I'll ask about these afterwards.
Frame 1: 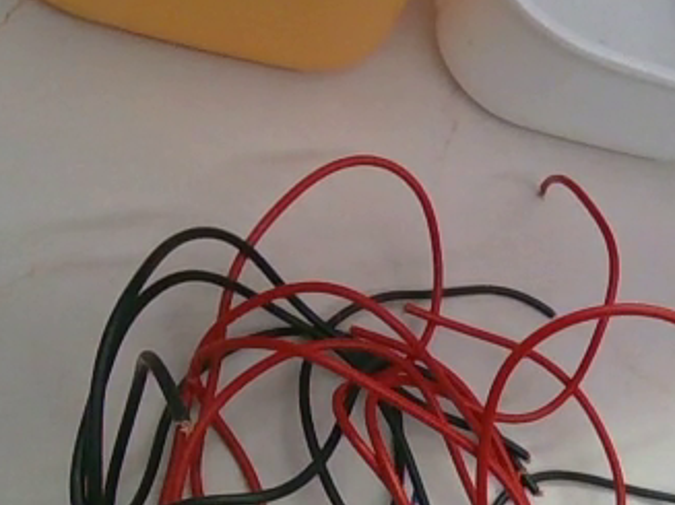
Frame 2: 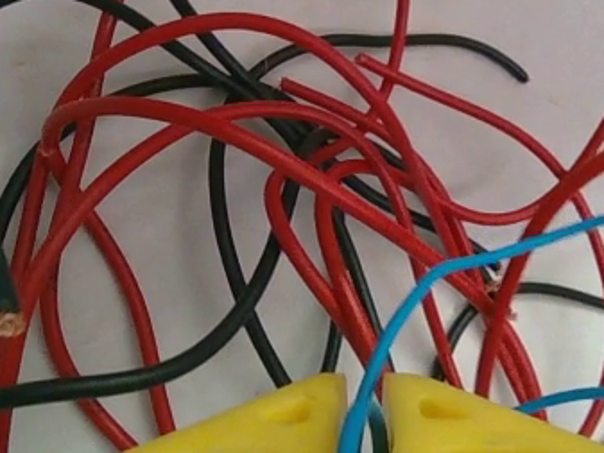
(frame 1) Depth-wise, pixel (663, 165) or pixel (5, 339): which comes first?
Closer: pixel (5, 339)
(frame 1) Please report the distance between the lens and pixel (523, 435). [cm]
I'd estimate 27.4 cm.
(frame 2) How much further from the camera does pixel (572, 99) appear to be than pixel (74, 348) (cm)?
About 7.2 cm.
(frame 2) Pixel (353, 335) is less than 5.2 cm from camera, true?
No.
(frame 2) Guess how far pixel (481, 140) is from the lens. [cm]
Somewhere near 19.5 cm.
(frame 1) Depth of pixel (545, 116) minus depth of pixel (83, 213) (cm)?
5.6 cm farther.
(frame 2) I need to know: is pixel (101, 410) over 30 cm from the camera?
No.
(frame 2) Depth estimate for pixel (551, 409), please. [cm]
I'd estimate 19.1 cm.
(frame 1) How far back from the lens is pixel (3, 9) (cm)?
That's 29.5 cm.
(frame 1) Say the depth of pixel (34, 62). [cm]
Roughly 28.8 cm.
